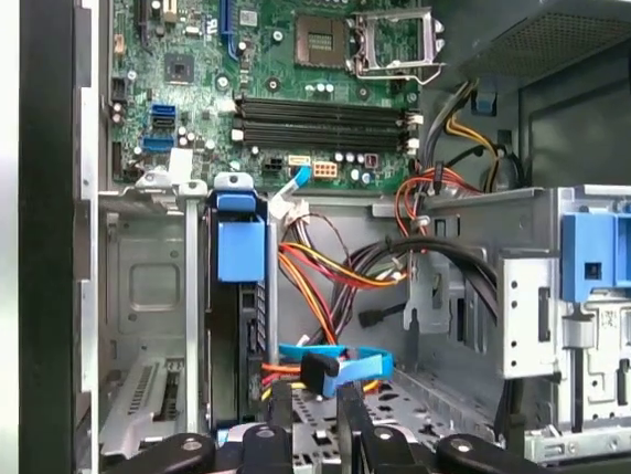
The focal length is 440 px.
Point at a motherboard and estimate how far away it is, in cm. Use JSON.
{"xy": [235, 72], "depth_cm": 34.1}
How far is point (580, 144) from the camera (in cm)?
34.1
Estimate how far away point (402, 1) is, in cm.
36.9
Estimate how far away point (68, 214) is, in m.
0.169
